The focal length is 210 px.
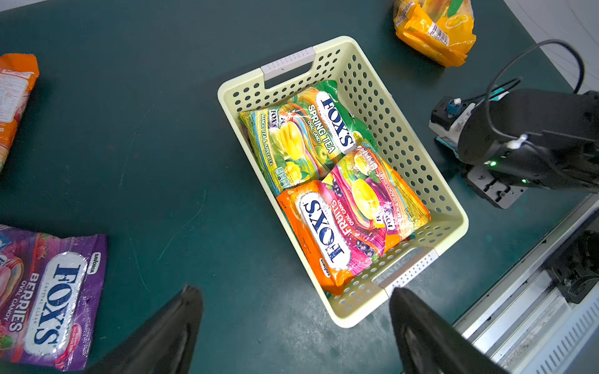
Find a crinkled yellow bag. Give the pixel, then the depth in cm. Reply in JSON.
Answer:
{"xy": [435, 31], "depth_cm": 36.1}

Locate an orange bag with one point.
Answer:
(13, 97)

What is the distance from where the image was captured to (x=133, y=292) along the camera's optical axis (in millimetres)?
261

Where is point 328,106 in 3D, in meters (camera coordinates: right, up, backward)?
(0.047, 0.103, -0.311)

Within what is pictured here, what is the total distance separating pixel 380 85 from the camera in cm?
28.5

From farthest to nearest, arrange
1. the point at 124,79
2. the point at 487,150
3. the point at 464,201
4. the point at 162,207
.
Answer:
the point at 464,201, the point at 124,79, the point at 162,207, the point at 487,150

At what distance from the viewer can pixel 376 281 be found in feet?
0.835

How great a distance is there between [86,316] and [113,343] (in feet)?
0.140

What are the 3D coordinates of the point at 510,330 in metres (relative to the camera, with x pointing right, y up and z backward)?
(0.332, -0.217, -0.324)

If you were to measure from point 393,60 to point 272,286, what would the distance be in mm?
432

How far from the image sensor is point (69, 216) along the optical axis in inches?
10.58

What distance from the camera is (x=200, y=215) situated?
0.958 ft

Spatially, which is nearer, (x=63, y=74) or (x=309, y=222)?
(x=309, y=222)

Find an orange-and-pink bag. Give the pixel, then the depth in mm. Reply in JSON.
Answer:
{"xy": [349, 226], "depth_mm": 267}

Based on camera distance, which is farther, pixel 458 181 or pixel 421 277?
pixel 458 181

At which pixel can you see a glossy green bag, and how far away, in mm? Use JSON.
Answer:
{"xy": [302, 136], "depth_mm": 298}

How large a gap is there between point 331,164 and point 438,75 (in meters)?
0.313

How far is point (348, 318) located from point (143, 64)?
0.434 meters

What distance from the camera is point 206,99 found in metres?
0.330

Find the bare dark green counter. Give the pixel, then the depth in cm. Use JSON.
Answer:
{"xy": [129, 146], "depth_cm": 29.8}

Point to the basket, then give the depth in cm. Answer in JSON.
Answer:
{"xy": [398, 129], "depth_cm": 29.3}

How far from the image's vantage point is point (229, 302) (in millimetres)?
275

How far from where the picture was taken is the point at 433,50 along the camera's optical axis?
0.379m
